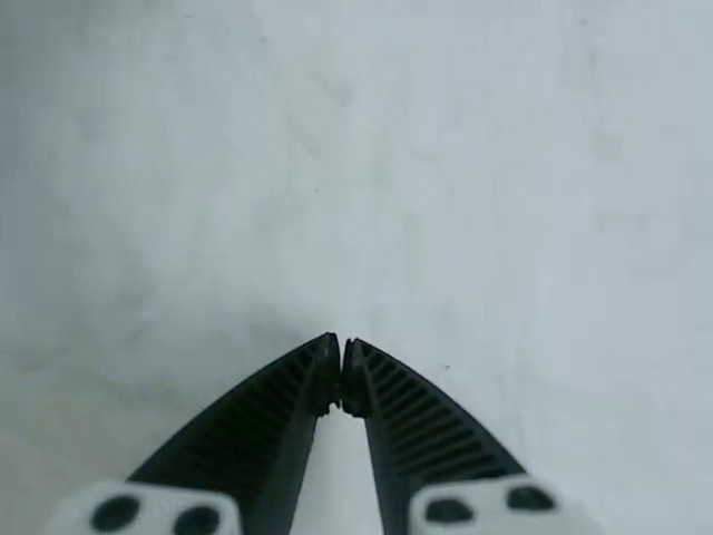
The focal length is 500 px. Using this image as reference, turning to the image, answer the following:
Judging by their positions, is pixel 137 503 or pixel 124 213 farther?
pixel 124 213

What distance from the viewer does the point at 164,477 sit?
8.5cm

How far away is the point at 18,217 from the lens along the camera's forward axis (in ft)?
0.501

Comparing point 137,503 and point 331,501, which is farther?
point 331,501

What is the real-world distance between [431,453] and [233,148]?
116 mm

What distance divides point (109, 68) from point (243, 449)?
0.133 meters

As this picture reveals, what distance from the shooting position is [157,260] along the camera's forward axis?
15.6 cm

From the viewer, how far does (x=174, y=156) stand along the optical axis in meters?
0.160

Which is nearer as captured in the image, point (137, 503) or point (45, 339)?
point (137, 503)

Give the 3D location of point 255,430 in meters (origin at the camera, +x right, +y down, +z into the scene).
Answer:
(-0.021, 0.031, 0.097)

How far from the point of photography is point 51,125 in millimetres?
157

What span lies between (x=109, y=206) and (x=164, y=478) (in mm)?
101

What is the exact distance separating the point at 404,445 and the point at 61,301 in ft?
0.382

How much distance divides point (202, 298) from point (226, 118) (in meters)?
0.059

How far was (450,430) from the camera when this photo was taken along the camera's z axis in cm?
9.7

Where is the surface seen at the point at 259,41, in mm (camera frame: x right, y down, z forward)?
(-36, -75, 168)

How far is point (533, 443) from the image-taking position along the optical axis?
6.55 inches

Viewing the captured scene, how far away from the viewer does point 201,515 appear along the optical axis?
0.073m

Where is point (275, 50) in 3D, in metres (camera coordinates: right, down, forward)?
(-0.030, -0.072, 0.168)

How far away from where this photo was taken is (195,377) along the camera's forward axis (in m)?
0.154

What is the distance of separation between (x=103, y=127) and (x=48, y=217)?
32mm
